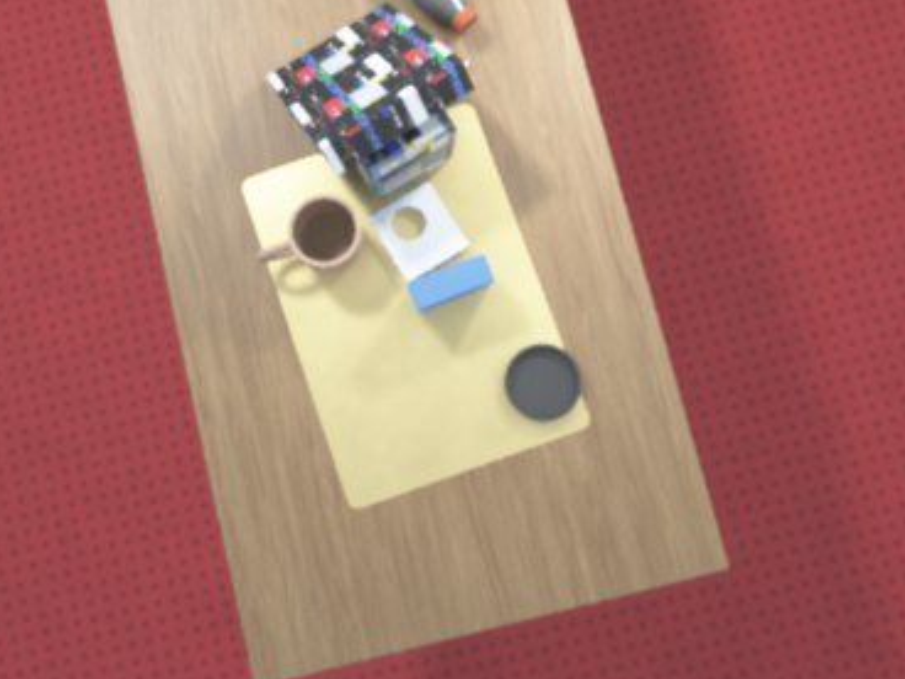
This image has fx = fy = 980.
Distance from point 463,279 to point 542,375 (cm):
14.6
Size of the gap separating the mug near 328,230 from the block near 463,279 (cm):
6.4
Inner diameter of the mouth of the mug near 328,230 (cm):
6.5
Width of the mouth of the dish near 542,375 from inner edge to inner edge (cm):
7.4
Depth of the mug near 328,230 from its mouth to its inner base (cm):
7.1
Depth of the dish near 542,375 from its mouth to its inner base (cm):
0.9
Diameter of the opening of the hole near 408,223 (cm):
3.8
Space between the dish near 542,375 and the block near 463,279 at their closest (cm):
7.5
